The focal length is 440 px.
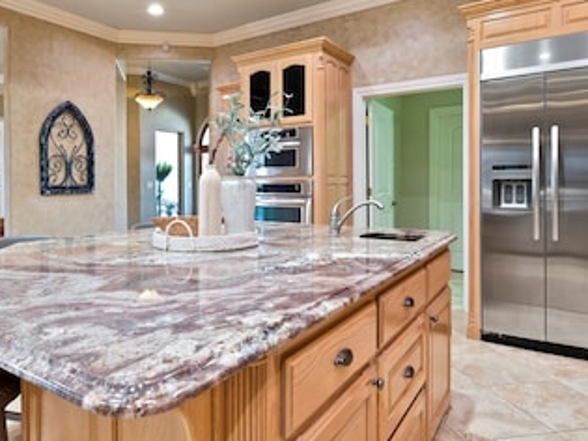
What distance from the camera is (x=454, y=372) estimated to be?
292 centimetres

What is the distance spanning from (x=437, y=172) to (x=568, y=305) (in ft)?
9.36

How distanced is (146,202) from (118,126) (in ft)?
7.99

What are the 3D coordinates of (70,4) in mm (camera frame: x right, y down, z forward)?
(-2189, -2100, 3853)

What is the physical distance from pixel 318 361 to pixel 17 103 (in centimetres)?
409

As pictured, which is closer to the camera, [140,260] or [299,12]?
[140,260]

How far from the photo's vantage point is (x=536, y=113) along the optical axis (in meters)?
3.07

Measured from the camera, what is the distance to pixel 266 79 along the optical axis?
13.3 feet

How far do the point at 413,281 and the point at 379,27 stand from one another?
3114mm

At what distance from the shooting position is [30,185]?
13.2 ft

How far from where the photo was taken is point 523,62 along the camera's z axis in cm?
307

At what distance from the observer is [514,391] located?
2693 mm

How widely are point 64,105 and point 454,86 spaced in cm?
371

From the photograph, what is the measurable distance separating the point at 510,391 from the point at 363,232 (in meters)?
1.21

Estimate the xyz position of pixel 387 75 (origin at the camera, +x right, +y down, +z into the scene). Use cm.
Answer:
(81, -134, 404)

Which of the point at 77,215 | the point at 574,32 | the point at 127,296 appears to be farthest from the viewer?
the point at 77,215

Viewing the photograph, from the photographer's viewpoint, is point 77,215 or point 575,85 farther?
point 77,215

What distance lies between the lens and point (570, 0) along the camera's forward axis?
2905 millimetres

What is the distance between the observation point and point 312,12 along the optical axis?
430 centimetres

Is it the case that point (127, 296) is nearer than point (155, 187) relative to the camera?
Yes

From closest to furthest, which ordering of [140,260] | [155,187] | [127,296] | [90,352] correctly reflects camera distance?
[90,352] → [127,296] → [140,260] → [155,187]

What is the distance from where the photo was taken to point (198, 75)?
7.21m

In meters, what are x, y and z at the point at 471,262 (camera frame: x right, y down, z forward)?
(1.25, 0.27, 3.49)
